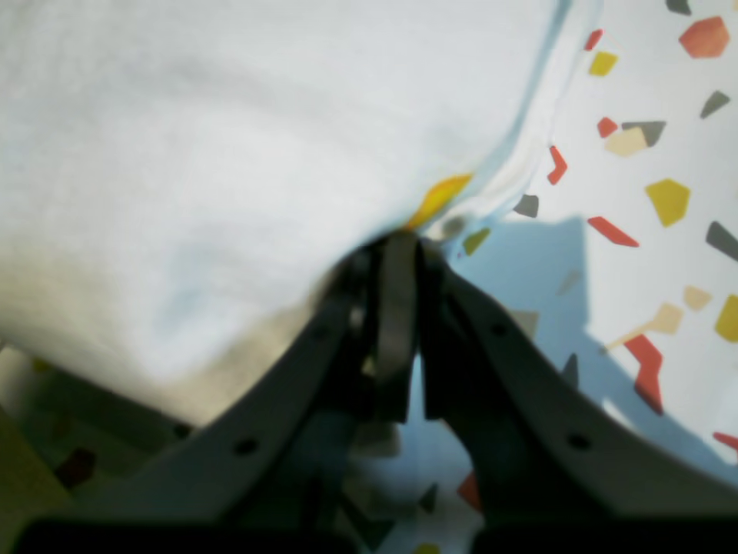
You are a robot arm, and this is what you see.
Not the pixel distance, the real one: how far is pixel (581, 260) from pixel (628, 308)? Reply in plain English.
It comes to 2.2 cm.
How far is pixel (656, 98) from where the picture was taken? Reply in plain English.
14.3 cm from the camera.
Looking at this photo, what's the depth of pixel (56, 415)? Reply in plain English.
Around 15.3 cm.
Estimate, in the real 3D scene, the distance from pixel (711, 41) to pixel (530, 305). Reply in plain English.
Somewhere around 12.1 cm.
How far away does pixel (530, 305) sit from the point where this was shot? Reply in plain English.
Looks like 14.0 cm.
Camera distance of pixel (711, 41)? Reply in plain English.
I'd say 14.4 cm.
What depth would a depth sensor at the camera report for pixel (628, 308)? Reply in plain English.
It's about 13.4 cm away.
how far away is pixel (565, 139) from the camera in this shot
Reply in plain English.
Estimated at 14.7 cm.
